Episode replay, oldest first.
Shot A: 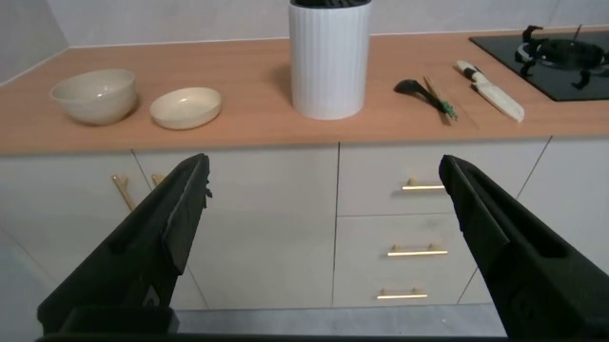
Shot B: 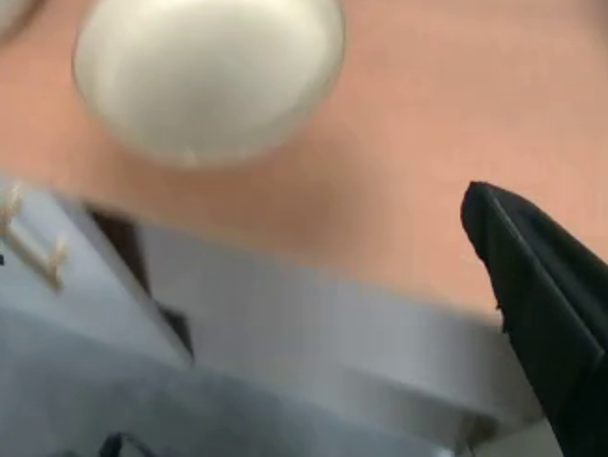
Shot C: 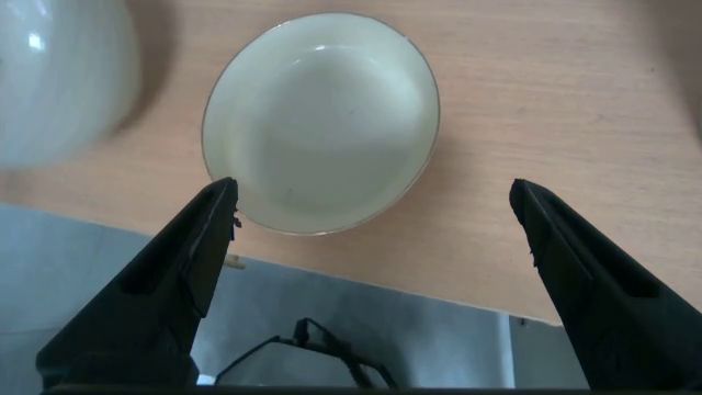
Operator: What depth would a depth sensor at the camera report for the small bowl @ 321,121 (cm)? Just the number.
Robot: 23.3
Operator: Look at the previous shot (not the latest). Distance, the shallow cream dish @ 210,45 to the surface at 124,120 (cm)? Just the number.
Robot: 6.5
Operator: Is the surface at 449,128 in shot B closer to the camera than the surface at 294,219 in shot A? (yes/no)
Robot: Yes
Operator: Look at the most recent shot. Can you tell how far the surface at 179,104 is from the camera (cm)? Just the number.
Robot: 26.3
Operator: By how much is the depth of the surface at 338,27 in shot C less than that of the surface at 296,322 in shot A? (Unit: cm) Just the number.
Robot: 76.6
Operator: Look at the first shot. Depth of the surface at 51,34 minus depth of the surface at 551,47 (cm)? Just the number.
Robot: 13.5
